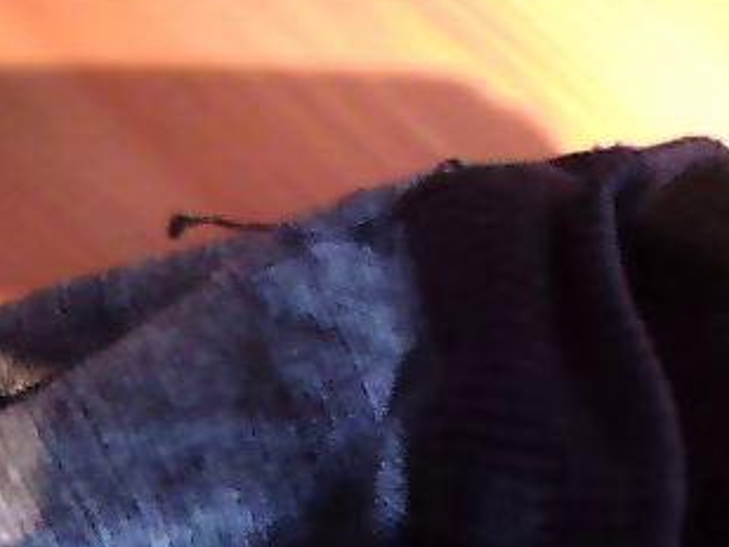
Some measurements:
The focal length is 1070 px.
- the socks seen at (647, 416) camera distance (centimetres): 10.3
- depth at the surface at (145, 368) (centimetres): 11.5
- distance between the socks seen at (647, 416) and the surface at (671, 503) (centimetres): 0.9
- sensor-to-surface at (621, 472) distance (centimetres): 10.1
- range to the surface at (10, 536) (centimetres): 11.2
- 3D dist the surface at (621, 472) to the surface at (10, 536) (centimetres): 6.3
